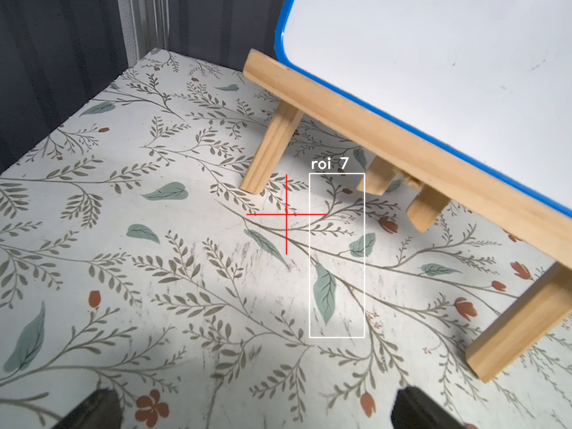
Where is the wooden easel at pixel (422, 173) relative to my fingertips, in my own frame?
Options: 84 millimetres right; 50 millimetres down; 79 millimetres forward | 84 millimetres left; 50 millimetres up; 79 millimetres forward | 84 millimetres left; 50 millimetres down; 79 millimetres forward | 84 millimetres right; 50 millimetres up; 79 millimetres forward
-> 84 millimetres right; 50 millimetres up; 79 millimetres forward
